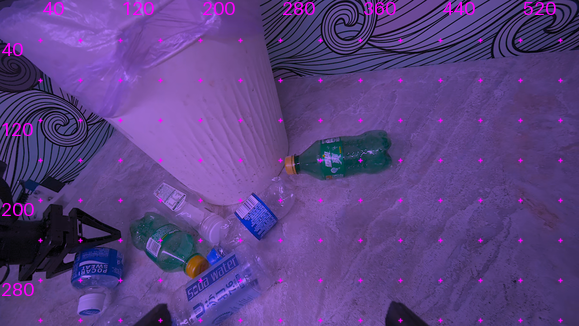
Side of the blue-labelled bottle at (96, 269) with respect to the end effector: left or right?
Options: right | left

left

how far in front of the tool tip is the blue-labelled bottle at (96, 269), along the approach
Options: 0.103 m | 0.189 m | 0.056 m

0.189 m

